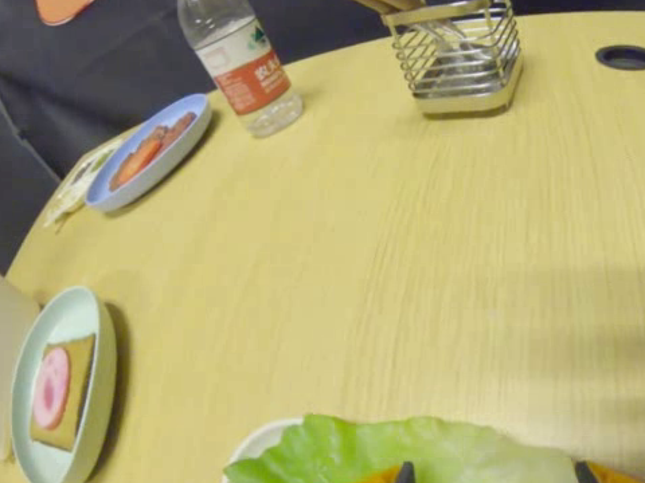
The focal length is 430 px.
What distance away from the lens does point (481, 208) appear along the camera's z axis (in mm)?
228

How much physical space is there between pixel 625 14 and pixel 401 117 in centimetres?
30.3

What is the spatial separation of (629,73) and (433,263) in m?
0.24

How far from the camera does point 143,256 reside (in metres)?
0.38

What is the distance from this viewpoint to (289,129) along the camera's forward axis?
16.14 inches

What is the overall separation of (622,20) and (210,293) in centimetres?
48.2

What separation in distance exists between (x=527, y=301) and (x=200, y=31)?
0.36m

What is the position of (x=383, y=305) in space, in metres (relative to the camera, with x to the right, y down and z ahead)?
(0.030, 0.036, 0.213)

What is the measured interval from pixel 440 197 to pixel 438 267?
59mm

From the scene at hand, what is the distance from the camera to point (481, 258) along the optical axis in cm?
20.4

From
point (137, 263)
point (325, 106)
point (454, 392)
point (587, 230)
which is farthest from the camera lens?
point (325, 106)

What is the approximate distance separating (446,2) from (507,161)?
18.02 inches

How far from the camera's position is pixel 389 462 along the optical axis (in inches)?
5.61

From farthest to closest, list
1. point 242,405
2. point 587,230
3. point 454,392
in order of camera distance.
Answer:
point 242,405, point 587,230, point 454,392

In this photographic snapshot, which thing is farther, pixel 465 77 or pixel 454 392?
pixel 465 77

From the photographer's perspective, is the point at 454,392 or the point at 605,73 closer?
the point at 454,392

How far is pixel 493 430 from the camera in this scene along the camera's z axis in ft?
0.44

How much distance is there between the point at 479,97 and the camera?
276 mm

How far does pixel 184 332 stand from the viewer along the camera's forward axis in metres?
0.28

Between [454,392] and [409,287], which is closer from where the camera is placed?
[454,392]

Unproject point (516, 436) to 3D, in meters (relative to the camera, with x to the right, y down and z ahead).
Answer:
(0.068, 0.085, 0.135)

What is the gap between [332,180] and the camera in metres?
0.31

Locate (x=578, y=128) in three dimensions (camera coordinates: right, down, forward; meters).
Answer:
(0.158, -0.091, 0.238)
